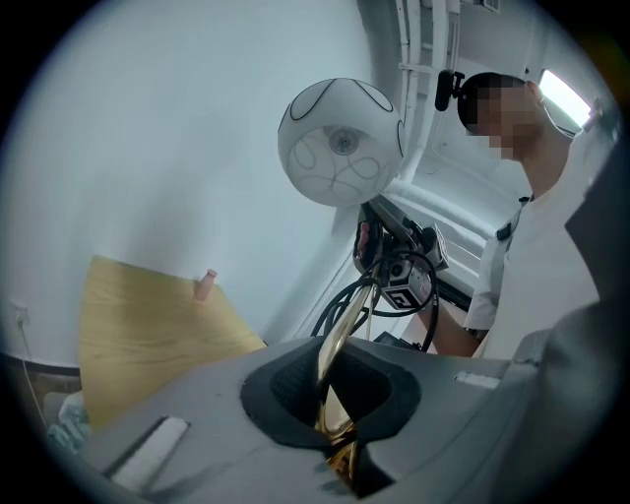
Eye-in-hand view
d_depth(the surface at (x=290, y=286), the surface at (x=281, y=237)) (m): 0.46
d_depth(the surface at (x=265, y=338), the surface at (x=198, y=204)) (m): 0.95
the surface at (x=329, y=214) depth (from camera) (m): 1.39
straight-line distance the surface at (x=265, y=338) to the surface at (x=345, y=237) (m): 1.39
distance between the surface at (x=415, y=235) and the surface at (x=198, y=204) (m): 0.69
